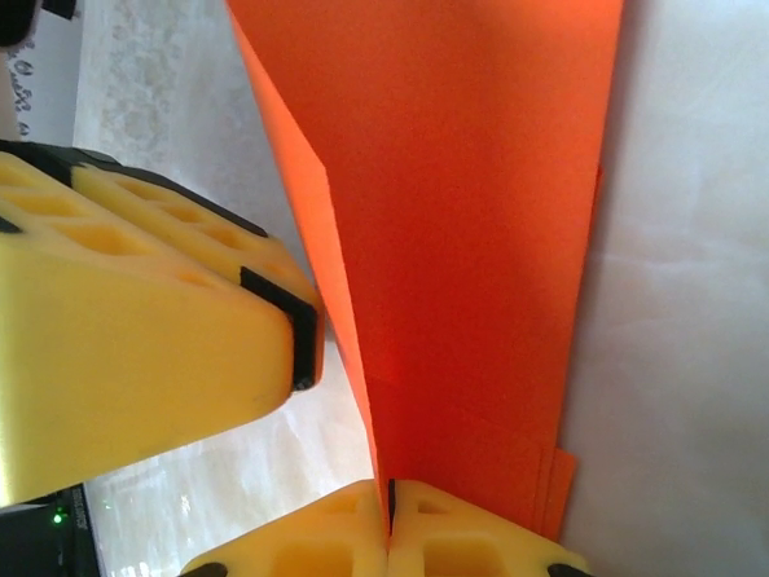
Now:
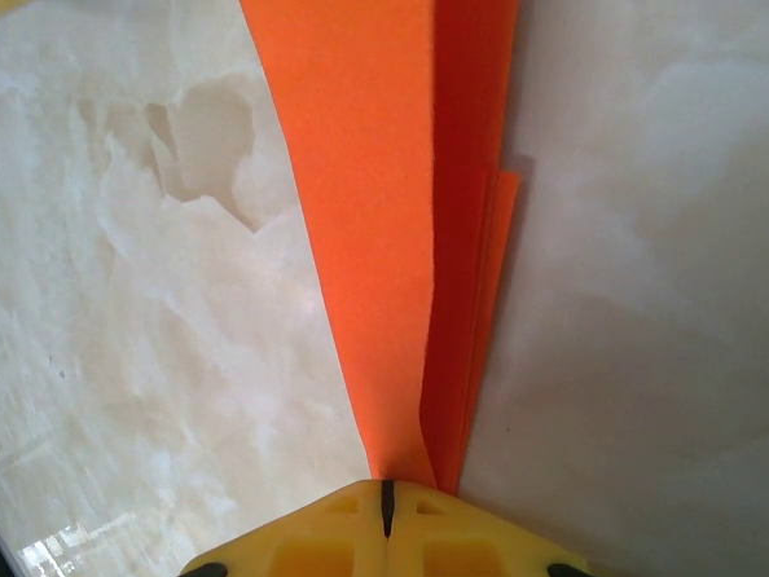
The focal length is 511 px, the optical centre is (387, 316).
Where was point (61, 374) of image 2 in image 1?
hidden
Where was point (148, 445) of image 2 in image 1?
hidden
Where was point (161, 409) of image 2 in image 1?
[261, 510]
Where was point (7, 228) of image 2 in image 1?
hidden
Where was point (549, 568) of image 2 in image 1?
on the gripper
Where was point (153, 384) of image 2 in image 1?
[259, 485]
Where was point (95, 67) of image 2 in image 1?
[272, 208]
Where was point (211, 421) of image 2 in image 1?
hidden
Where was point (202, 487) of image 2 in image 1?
out of view
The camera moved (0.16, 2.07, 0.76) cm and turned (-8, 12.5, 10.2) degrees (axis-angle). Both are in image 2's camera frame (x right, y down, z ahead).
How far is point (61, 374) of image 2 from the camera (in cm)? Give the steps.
In image 1: hidden, so can't triangulate
Estimated depth ≈ 19.2 cm
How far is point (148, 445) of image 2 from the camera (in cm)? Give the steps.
In image 1: hidden, so can't triangulate
Estimated depth ≈ 15.7 cm
